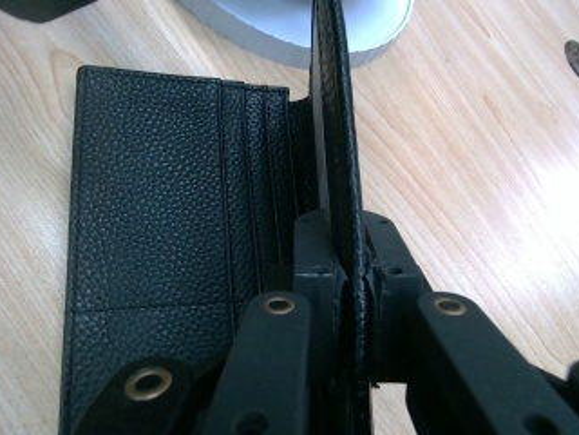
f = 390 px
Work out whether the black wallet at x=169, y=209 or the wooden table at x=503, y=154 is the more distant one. the wooden table
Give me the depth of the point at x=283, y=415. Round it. approximately 5 centimetres
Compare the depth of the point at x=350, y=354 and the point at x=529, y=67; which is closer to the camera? the point at x=350, y=354
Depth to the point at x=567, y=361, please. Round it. approximately 21 centimetres
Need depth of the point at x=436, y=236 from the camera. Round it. approximately 21 centimetres
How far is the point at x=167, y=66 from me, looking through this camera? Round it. approximately 18 centimetres
